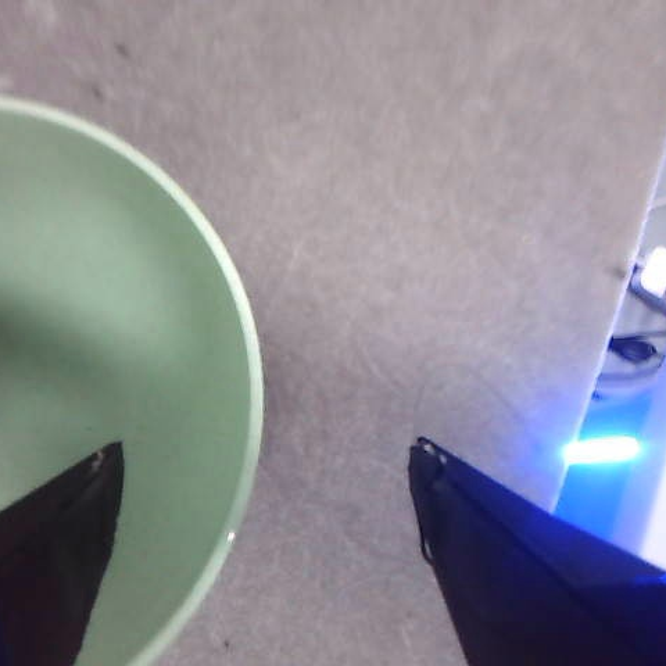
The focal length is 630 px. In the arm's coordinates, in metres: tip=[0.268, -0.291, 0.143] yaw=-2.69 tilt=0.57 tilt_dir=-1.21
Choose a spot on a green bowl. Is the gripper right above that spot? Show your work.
Green bowl: pixel (10, 361)
Spot straight below the gripper: (261, 463)
Offset right in the picture ≈ -0.092 m
Offset up in the picture ≈ 0.039 m
Picture right, in the arm's axes = (cos(yaw), sin(yaw)) = (cos(-2.69), sin(-2.69)) = (-0.900, -0.436)
Picture up, in the arm's axes = (-sin(yaw), cos(yaw)) = (0.436, -0.900)
Move = offset right × picture right + offset up × picture up = -0.092 × (-0.900, -0.436) + 0.039 × (0.436, -0.900) = (0.100, 0.005) m
Target = tip + move = (0.268, -0.291) + (0.100, 0.005) = (0.368, -0.286) m
Length of the move = √(0.100² + 0.005²) = 0.100 m
Lined up (within 0.02 m)? 0.100 ≥ 0.02, so no
